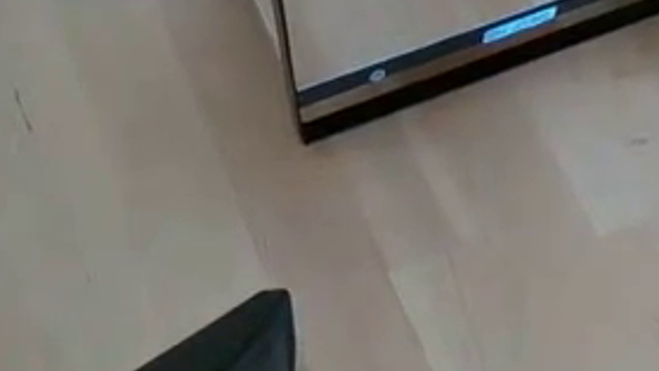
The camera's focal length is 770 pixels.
Q1. Need depth of the point at (223, 76) from the camera. Measure in centimeters. A rough figure will do. Reply in plain English.
A1. Maybe 37 cm.

Q2. Can you estimate how far the point at (279, 204) is from the point at (199, 8) in centimeters? A rough figure will do. Reply in plain English.
A2. It comes to 11 cm.

Q3. Is the camera more than 10 cm away from the point at (445, 55)? Answer yes or no.
A3. Yes.

Q4. Estimate, in the real 3D scene, the distance from the point at (114, 29) to the point at (445, 55). Measure in centimeters. A rough figure will do. Reply in plain English.
A4. The distance is about 16 cm.

Q5. What's the z-distance of the point at (138, 230) from the camera in centimeters? A rough figure will do. Reply in plain English.
A5. Approximately 34 cm.

Q6. depth of the point at (279, 204)
Measure in centimeters. A rough figure will do. Reply in plain English.
A6. It's about 35 cm away.

